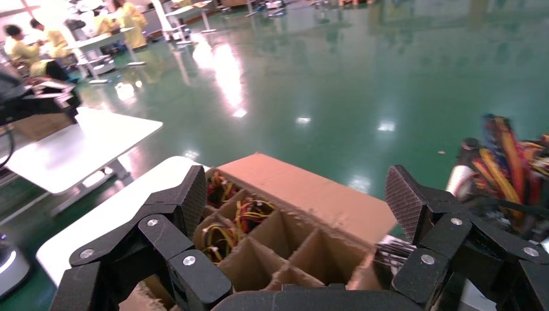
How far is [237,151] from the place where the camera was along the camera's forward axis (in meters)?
2.397

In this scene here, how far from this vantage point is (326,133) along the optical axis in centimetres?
236.9

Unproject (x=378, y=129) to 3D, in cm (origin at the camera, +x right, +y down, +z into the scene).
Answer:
(83.2, -23.8, 230.6)

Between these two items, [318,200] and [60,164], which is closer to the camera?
[318,200]

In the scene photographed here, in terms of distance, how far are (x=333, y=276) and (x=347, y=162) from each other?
159.4cm

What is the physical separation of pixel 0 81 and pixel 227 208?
0.368 meters

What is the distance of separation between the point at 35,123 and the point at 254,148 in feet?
4.701

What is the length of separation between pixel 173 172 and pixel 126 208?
216 mm

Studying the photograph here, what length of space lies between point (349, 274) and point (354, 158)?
1.647 metres

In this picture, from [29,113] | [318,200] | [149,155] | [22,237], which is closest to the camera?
[29,113]

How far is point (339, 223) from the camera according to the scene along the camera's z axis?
45.6 cm

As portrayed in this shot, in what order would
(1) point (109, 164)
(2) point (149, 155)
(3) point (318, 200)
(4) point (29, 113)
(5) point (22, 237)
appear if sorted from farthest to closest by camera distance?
(2) point (149, 155) > (5) point (22, 237) > (1) point (109, 164) > (3) point (318, 200) > (4) point (29, 113)

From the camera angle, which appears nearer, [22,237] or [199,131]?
[22,237]

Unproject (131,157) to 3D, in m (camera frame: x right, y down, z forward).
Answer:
(-1.346, -0.006, 2.611)

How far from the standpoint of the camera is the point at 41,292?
1517 mm

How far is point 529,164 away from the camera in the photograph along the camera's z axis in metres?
0.264

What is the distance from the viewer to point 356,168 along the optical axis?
195.7 cm

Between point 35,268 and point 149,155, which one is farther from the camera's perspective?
point 149,155

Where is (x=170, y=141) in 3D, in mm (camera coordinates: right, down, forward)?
(-1030, -163, 2739)

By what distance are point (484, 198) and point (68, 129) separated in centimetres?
206.4

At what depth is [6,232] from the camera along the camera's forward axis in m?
1.947

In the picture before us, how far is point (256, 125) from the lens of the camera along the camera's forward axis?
2.699 meters

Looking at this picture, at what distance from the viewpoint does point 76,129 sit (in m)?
1.671
